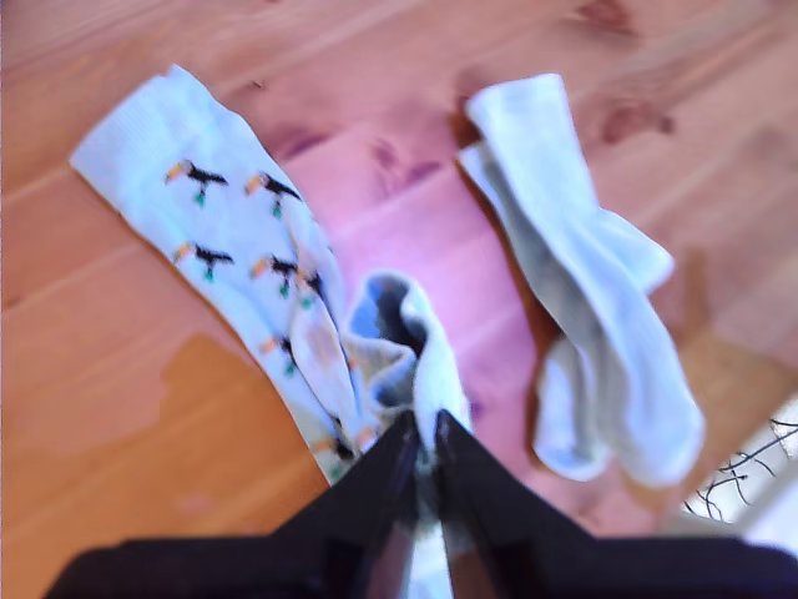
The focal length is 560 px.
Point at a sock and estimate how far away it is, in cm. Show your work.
Position in the image: (614, 392)
Edges: (532, 77), (634, 479)
Apparent size = sqrt((634 - 532)^2 + (479 - 77)^2) = 415 px
Real size: about 24.3 cm
Distance = focal length * real size / apparent size = 560 * 24.3 / 415 = 32.8 cm
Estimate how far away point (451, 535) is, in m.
0.10
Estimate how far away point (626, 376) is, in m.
0.31
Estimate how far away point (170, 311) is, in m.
0.30
